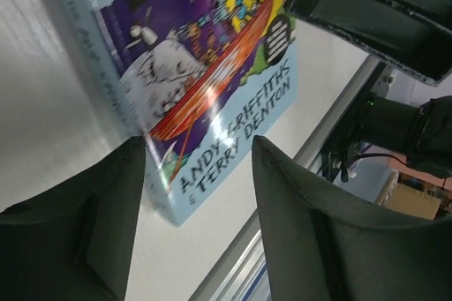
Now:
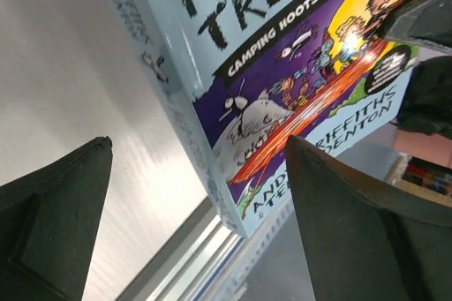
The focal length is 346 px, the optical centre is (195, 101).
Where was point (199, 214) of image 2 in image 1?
[212, 275]
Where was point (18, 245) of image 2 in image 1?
on the gripper
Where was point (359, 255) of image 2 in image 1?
on the gripper
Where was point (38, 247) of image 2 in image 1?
on the gripper
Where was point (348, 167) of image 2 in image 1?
on the gripper
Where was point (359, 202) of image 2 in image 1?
on the gripper
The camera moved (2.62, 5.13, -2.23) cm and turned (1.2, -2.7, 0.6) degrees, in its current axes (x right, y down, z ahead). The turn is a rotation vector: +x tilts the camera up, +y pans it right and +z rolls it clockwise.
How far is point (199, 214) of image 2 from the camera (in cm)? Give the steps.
In image 1: (212, 275)
Lens distortion: small
Corrected for the turn = (212, 275) rotated by (-1.2, 2.7, -0.6) degrees = (231, 285)
Shift in y = 285 − 214 = 71 px
Pixels from centre = 285 − 101 = 184 px
Depth = (focal length × move down − pixels from centre × move ahead) / shift = (346 × 5.13 − 184 × (-2.23)) / 71 = (1774.98 − (-410.32)) / 71 = 2185.3 / 71 = 30.8 cm
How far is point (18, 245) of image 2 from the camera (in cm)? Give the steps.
In image 1: it moves with the camera, so can't triangulate
Estimated depth ≈ 7.6 cm
